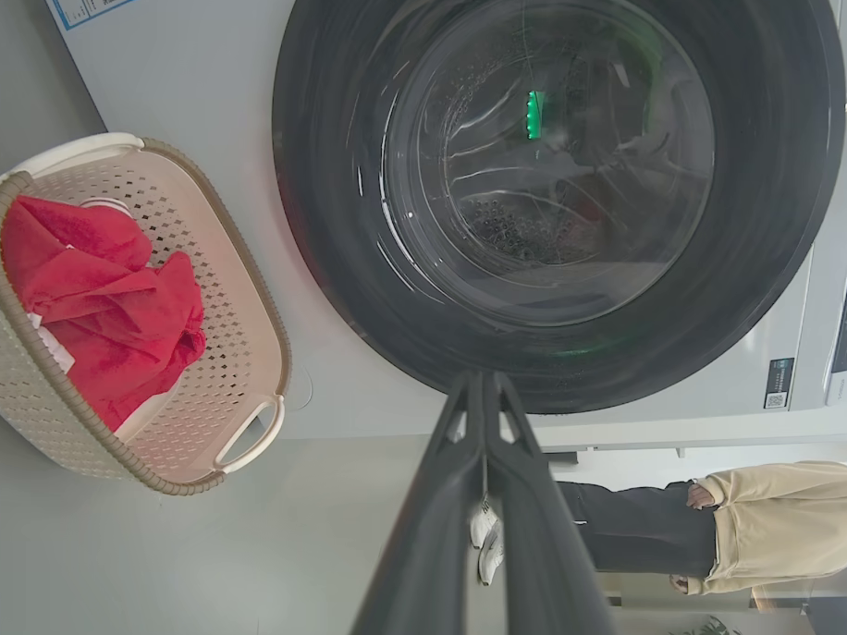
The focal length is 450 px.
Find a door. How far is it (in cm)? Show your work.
Position in the image: (326, 212)
Endpoints: (282, 196), (830, 196)
Apparent size = 830 - 282 = 548 px
True size ≈ 48.8 cm
Distance = focal length × true size / apparent size = 450 × 48.8 / 548 = 40.1 cm
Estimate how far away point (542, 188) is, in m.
0.47
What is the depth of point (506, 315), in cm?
49.6
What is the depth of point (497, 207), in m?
0.48
